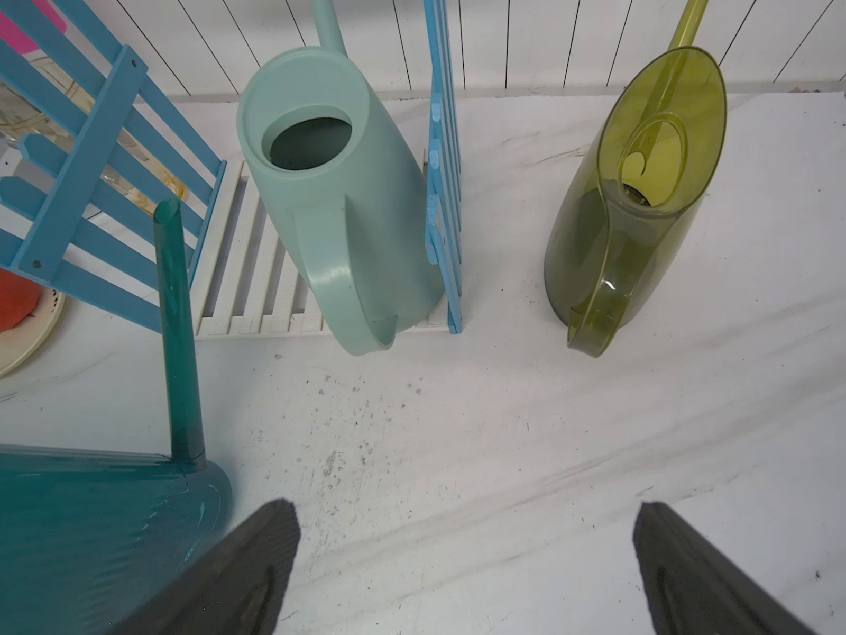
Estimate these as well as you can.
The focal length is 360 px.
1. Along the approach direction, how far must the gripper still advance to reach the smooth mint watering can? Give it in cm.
Close to 14.8 centimetres.
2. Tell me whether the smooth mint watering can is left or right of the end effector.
It's left for the smooth mint watering can.
